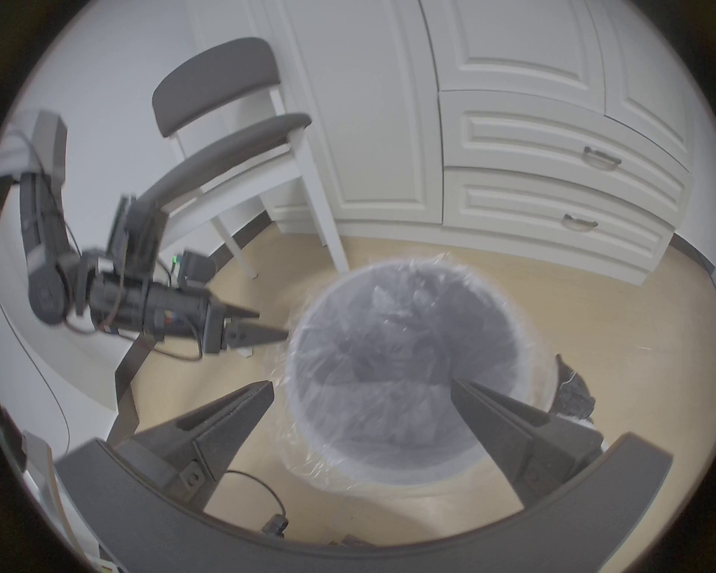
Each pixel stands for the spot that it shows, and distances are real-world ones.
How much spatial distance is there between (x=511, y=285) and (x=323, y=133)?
693mm

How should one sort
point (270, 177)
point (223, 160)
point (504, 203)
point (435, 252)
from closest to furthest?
point (223, 160), point (270, 177), point (504, 203), point (435, 252)

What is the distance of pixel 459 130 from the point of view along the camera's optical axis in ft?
1.094

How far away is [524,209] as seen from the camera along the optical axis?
391mm

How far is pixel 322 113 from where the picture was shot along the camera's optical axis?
43.5cm

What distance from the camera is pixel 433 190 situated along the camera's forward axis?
1.593 feet

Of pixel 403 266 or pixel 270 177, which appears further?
pixel 270 177

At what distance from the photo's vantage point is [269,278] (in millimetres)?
711

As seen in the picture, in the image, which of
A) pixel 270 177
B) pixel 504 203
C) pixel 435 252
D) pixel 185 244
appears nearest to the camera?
pixel 270 177

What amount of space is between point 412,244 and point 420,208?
0.137 meters

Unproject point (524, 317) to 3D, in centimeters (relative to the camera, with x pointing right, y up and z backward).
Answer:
(39.9, -7.2, -37.2)

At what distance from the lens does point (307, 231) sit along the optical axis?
87.0cm

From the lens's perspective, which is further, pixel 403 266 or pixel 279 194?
pixel 279 194

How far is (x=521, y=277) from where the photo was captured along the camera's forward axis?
0.445 m

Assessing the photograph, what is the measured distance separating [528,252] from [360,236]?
1.952 feet

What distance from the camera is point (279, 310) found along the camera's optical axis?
58.0 centimetres

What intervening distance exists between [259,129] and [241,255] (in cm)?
58.3

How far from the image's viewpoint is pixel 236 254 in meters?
0.654

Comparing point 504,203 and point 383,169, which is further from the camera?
point 383,169

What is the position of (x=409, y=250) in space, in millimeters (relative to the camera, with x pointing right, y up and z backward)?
(176, 124, -635)

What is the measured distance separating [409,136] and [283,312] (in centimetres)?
60.3

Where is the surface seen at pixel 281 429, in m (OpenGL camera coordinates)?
(-0.161, -0.300, -0.335)

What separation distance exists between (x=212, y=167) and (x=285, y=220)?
2.354ft
